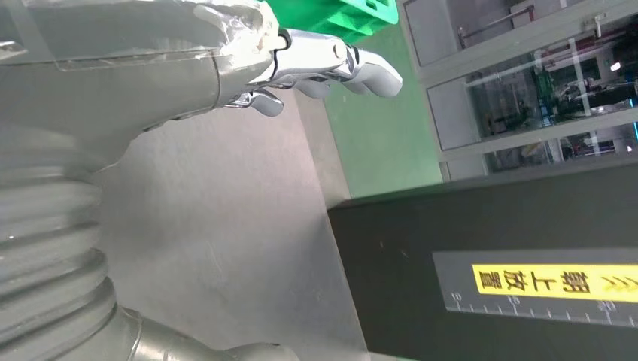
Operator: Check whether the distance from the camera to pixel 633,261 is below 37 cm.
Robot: Yes.
